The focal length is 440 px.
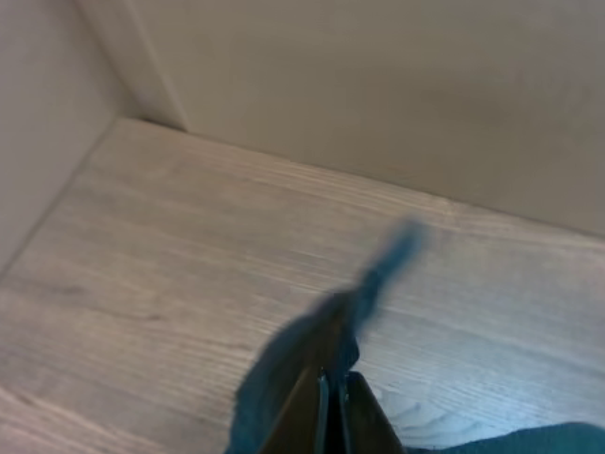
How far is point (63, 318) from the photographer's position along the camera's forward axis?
523 mm

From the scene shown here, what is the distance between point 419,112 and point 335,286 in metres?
0.21

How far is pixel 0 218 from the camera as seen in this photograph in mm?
541

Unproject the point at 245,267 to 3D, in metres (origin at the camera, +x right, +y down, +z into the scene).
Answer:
(-0.067, 0.049, 0.535)

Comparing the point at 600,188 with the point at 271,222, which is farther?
the point at 271,222

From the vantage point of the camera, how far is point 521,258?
51.1 cm

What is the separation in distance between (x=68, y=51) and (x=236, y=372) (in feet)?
1.43

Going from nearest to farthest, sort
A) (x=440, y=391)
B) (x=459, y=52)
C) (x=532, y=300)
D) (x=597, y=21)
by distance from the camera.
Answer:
1. (x=597, y=21)
2. (x=459, y=52)
3. (x=440, y=391)
4. (x=532, y=300)

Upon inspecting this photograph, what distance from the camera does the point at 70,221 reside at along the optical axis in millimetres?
590

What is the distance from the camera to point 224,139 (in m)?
0.63

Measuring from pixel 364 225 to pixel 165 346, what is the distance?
0.886 ft

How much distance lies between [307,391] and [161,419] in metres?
0.44

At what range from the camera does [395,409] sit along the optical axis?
44.1cm

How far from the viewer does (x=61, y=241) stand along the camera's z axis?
0.58 meters

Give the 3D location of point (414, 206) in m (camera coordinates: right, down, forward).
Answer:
(0.144, -0.026, 0.559)

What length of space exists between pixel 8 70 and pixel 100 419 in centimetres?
38.2

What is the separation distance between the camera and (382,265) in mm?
522

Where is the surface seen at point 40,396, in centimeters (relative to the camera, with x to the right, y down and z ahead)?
(-27.6, 17.9, 48.1)

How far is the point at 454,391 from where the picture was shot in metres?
0.44

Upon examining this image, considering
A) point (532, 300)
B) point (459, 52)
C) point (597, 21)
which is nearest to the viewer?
point (597, 21)

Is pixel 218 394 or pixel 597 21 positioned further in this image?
pixel 218 394

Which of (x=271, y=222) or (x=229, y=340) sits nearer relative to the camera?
(x=229, y=340)

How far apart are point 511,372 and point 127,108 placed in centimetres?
61.9
